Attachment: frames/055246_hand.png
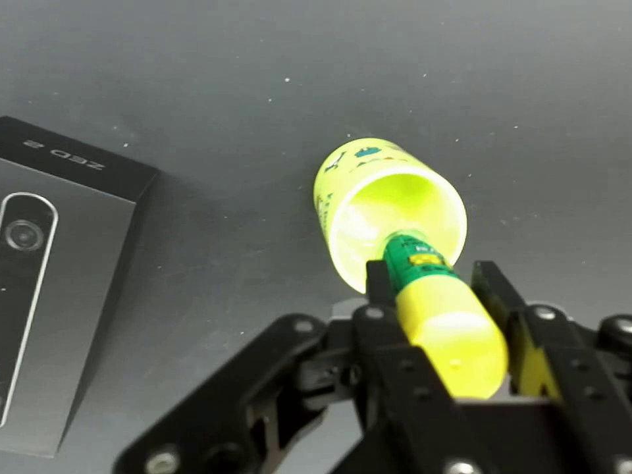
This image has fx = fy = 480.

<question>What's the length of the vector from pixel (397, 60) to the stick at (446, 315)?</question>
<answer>Just about 26.4 cm.</answer>
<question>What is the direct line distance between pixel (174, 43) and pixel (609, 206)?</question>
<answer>They're about 37.8 cm apart.</answer>
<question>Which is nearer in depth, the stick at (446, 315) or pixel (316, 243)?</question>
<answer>The stick at (446, 315).</answer>
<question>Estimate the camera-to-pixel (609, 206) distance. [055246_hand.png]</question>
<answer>41.4 cm.</answer>
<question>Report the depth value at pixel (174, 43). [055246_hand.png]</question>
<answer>About 32.7 cm.</answer>
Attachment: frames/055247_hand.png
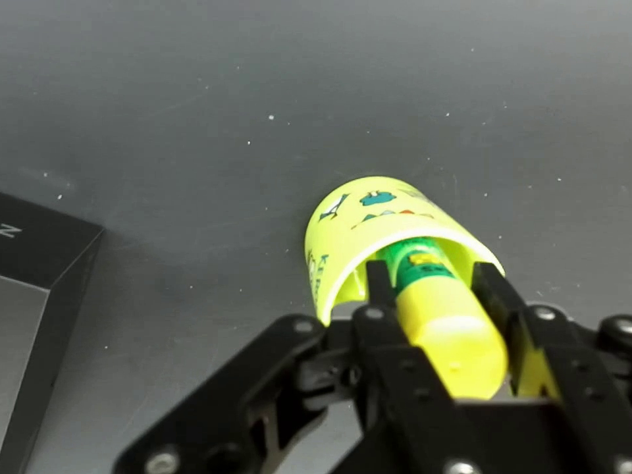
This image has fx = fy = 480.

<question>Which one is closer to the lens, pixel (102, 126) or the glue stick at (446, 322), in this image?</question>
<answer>The glue stick at (446, 322) is nearer the lens.</answer>
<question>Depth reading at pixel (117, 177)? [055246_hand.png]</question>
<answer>It's 31.2 cm away.</answer>
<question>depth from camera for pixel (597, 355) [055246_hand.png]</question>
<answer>About 9.7 cm from the camera.</answer>
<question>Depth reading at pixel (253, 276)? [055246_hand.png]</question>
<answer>It's about 39.8 cm away.</answer>
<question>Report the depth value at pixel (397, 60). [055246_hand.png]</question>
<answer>Estimated at 34.7 cm.</answer>
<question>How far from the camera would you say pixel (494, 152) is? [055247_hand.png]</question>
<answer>Pixel (494, 152) sits about 28.8 cm away.</answer>
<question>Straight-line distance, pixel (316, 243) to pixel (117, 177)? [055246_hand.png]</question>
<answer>Approximately 15.5 cm.</answer>
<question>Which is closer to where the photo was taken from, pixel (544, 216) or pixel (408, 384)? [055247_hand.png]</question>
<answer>Pretty sure it's pixel (408, 384).</answer>
